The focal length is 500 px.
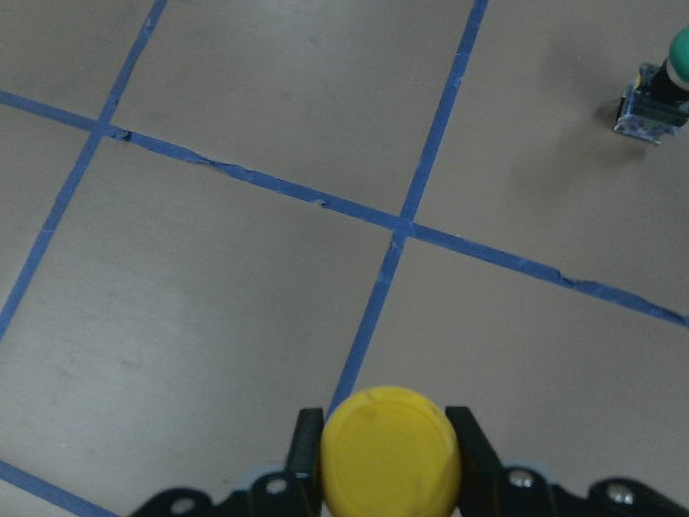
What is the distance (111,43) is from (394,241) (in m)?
0.272

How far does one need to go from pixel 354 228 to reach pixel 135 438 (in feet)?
0.650

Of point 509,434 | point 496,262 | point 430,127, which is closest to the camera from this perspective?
point 509,434

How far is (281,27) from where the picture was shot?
14.97 inches

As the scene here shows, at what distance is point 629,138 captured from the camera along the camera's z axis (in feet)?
1.111

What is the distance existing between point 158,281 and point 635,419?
1.041 ft

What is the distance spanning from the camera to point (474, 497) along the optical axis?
0.125 meters

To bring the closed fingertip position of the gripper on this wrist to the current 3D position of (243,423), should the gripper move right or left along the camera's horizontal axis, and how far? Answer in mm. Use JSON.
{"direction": "left", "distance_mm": 77}

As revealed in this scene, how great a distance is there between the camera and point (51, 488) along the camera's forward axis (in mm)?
321

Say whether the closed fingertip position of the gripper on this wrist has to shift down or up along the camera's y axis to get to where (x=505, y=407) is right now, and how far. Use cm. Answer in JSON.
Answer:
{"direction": "down", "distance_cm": 3.4}

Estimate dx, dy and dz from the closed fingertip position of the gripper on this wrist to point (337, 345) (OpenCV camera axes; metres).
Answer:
(-0.018, -0.001, 0.165)

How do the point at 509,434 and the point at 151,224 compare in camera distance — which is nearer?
the point at 509,434

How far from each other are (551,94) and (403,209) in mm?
133

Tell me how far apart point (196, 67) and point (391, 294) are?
226 mm

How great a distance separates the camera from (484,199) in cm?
33.8

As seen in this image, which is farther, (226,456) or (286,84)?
(286,84)

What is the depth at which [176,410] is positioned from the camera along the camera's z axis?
0.325 m

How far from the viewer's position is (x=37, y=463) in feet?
1.065

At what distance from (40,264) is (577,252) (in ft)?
1.210

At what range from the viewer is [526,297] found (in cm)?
32.2

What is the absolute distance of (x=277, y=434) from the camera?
316 millimetres

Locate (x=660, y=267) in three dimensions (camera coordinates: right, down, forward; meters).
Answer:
(0.200, 0.006, 0.319)

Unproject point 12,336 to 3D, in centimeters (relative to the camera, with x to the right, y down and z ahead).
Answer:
(-23.1, 5.4, 34.5)

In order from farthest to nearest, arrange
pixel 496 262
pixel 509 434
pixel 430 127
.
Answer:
pixel 430 127 → pixel 496 262 → pixel 509 434

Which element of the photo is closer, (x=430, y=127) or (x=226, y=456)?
(x=226, y=456)

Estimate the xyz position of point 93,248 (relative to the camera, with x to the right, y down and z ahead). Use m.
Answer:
(-0.179, -0.007, 0.354)

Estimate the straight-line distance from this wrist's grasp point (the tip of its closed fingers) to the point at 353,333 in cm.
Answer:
16.6
